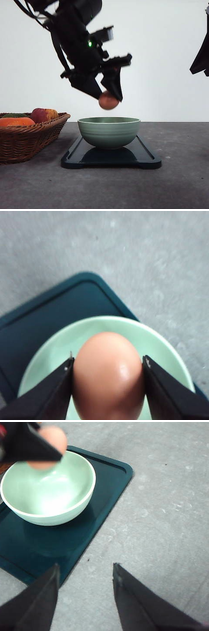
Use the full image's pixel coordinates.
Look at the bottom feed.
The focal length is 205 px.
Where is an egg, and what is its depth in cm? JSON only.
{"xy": [55, 437], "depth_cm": 24.3}
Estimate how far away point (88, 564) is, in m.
0.282
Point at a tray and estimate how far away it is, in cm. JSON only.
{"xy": [90, 531], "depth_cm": 30.5}
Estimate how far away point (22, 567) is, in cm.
28.0
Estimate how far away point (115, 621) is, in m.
0.241
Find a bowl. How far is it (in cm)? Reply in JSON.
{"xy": [50, 490], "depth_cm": 33.8}
